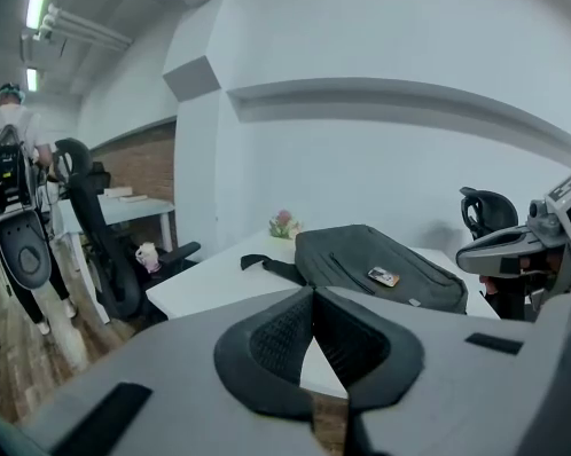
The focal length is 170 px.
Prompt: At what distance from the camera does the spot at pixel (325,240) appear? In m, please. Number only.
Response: 0.509

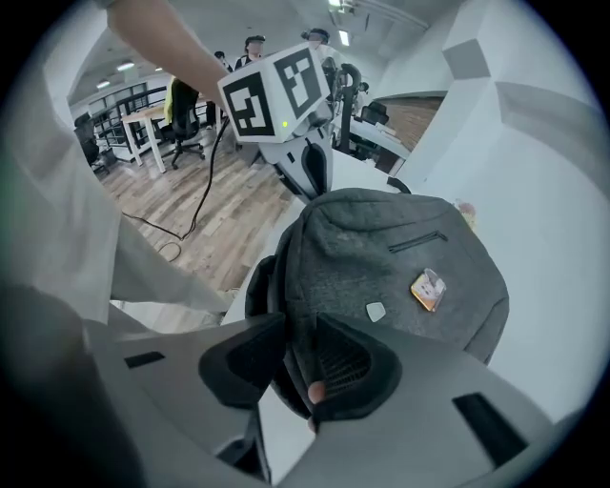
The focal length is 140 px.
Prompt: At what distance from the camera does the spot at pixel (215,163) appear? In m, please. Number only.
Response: 1.441

